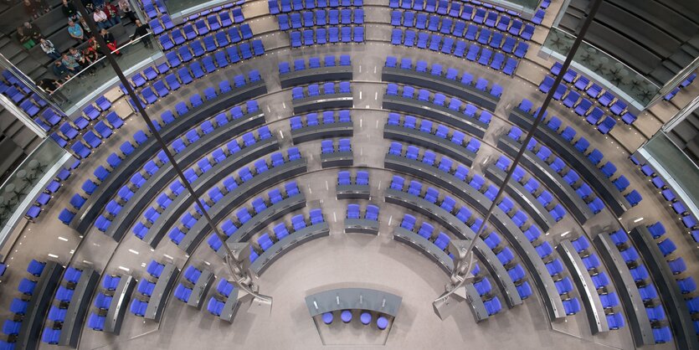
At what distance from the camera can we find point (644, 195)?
16.6m

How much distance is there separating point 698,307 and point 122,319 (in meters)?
19.7

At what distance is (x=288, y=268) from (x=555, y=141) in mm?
11918

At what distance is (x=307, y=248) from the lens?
16.3 meters

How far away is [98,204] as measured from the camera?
1639 cm

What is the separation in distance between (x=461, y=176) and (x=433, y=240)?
2.89 metres

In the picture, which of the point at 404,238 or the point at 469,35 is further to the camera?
the point at 469,35

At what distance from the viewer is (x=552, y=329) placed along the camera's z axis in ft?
47.8

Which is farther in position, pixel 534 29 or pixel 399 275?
pixel 534 29

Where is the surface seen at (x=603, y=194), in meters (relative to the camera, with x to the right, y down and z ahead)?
(9.97, 0.77, 16.39)

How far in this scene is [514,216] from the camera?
16.0 meters

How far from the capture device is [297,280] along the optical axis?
15.6 meters

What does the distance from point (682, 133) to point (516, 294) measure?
8929 mm

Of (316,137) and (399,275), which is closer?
(399,275)

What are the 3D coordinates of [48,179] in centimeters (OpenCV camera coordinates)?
(-1071, 16, 1481)

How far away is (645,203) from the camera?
53.9ft

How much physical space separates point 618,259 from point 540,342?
4.29 meters

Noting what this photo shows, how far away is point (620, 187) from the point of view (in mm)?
16141

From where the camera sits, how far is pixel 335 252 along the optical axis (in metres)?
16.2

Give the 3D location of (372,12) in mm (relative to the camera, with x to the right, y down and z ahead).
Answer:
(1202, -8614, 22172)

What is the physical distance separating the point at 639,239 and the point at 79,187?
861 inches
